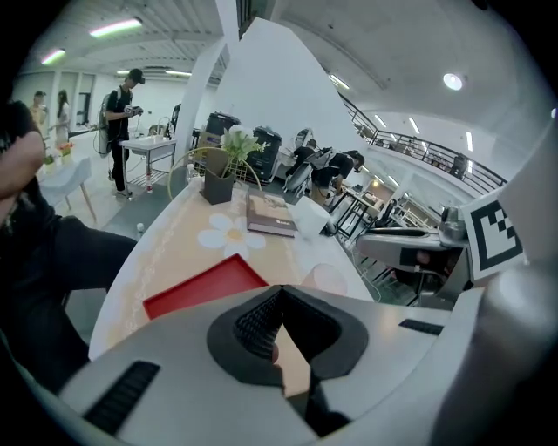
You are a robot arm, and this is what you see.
Query: Which sits closer to the camera, the point at (322, 266) or the point at (354, 291), in this frame?
Result: point at (322, 266)
Query: The point at (166, 293) and the point at (259, 178): which one is nearer to the camera?
Result: point at (166, 293)
Query: Does the point at (363, 266) or the point at (346, 243) sit farther from the camera?
Result: point at (346, 243)
Query: Find the distance between the point at (362, 125) and the camera. (Unit: feet) Leave out the unit.
Result: 13.3
